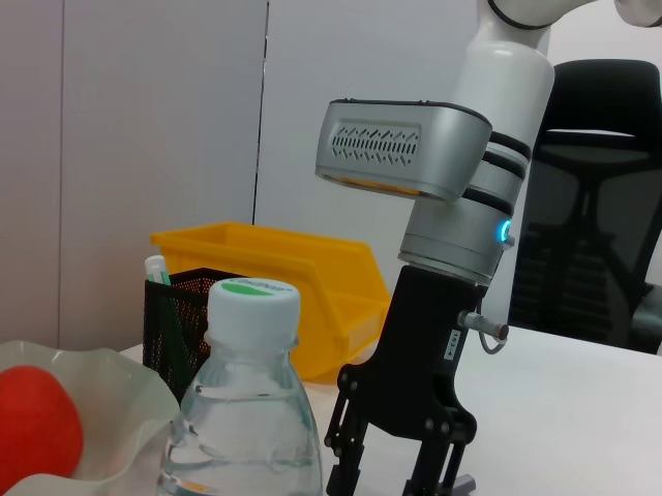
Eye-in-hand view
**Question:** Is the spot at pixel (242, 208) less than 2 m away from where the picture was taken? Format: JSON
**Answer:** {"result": true}

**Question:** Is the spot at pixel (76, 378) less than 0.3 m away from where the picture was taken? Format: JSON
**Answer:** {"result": false}

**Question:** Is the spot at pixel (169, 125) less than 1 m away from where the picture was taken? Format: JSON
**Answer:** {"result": true}

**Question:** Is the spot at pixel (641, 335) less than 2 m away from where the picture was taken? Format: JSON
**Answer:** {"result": true}

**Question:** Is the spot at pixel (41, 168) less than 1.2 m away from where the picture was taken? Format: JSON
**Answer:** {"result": true}

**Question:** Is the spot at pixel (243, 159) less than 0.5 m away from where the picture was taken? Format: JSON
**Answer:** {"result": false}

